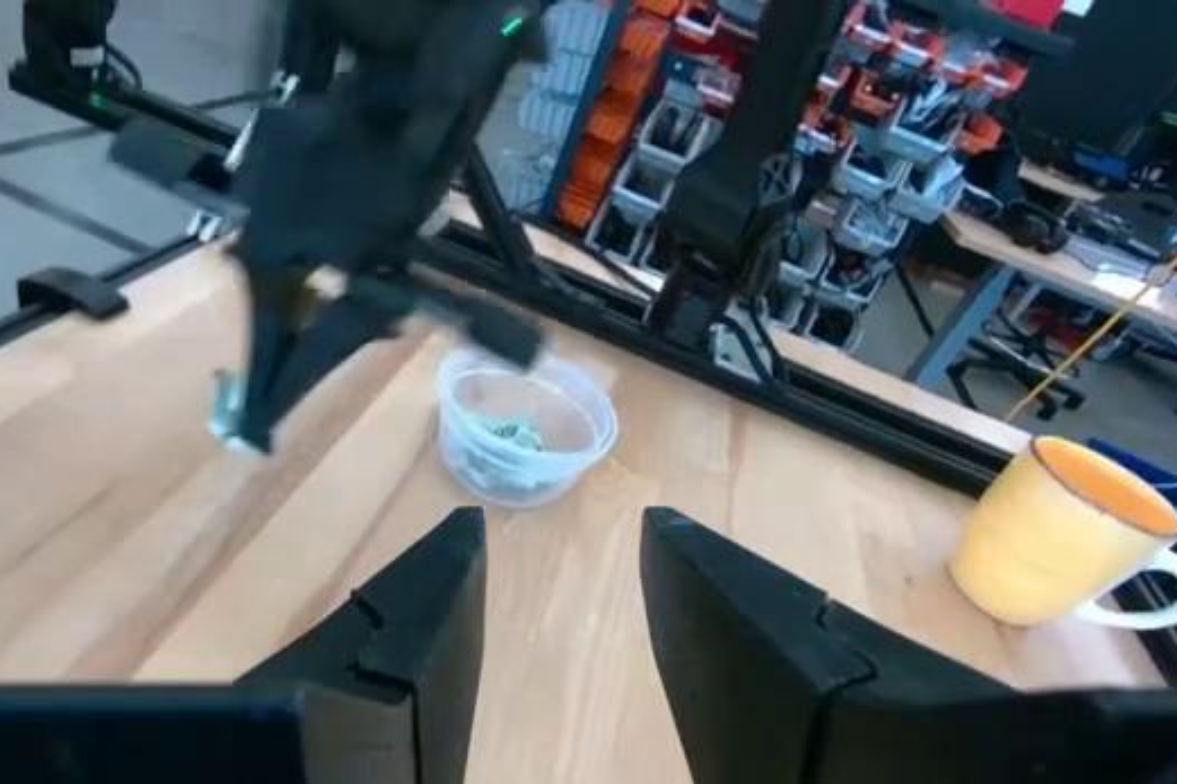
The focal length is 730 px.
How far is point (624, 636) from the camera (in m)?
0.363
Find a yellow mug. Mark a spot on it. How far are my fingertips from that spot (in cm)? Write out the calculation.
Where the fingertips would meet: at (561, 535), depth: about 10.9 cm
Yellow mug: at (1076, 527), depth: about 40.7 cm
Ahead = object depth - fingertip depth = 40.7 - 10.9 = 29.8 cm
Right of the fingertips: about 31.9 cm
Down from the fingertips: about 4.7 cm
Straight-line distance = sqrt(ahead^2 + right^2 + down^2) = sqrt(29.8^2 + 31.9^2 + 4.7^2) = 43.9 cm
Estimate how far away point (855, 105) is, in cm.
180.2
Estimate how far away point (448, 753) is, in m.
0.074
